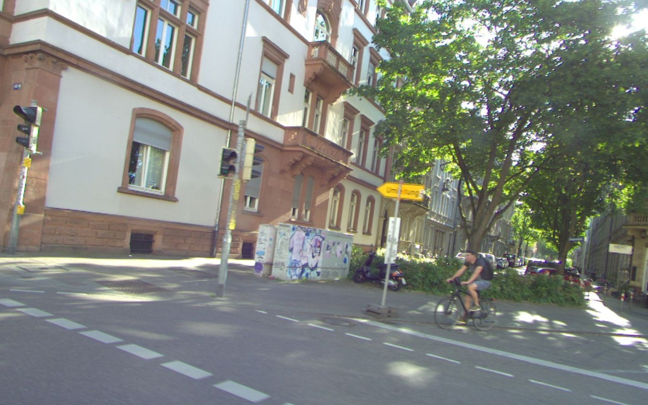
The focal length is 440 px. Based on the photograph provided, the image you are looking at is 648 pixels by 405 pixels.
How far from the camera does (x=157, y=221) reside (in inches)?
544

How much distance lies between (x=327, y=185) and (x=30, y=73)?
15090mm

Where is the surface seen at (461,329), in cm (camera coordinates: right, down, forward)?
(316, 281, 1038)

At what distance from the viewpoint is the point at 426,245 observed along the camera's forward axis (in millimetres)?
42381

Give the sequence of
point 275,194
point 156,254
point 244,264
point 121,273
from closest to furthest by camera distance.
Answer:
point 121,273 < point 156,254 < point 244,264 < point 275,194

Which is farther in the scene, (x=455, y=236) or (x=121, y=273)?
(x=455, y=236)

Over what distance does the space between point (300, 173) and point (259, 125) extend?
3.60m

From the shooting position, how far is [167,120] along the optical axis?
45.9 ft

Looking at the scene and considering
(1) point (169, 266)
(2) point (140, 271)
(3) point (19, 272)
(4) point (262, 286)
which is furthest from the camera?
(1) point (169, 266)

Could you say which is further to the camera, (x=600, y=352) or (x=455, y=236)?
(x=455, y=236)

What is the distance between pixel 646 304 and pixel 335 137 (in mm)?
22362

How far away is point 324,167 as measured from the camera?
22633 millimetres

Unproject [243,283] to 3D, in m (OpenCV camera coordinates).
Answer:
(-2.08, 2.01, 11.25)

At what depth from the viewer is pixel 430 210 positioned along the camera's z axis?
42.6 m

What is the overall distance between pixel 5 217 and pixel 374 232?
23440 mm

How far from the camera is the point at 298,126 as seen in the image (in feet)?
67.4

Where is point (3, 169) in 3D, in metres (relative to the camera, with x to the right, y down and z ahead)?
(-8.04, -0.79, 10.66)

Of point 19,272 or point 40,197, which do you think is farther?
point 40,197

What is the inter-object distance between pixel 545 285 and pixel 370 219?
13065 millimetres

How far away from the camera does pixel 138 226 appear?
1318cm

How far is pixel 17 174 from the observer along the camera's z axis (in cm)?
1000

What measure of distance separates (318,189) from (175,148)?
31.3ft

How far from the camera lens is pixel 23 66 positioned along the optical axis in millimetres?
10776
